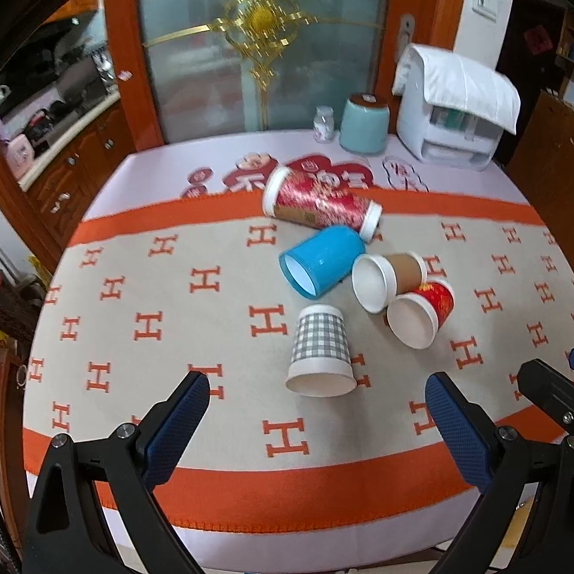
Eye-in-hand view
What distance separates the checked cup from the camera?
Its depth is about 26 centimetres.
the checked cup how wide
6 centimetres wide.
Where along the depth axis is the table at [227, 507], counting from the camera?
The table sits about 23 centimetres away.
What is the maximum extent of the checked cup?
I'd say 11 centimetres.
